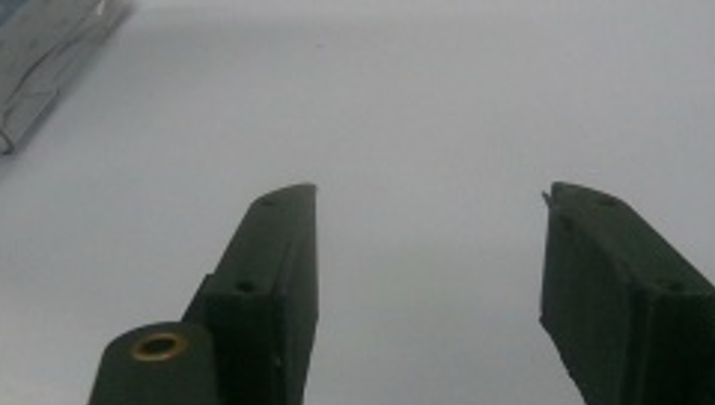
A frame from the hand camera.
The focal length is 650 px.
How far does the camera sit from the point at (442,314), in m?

The point at (442,314) sits about 0.206m away.

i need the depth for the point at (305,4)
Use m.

I'd estimate 0.361m.

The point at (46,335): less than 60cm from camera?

yes

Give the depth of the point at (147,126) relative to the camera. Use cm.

About 30.7cm from the camera.

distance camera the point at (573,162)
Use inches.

Roughly 9.5in.

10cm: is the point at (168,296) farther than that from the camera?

yes

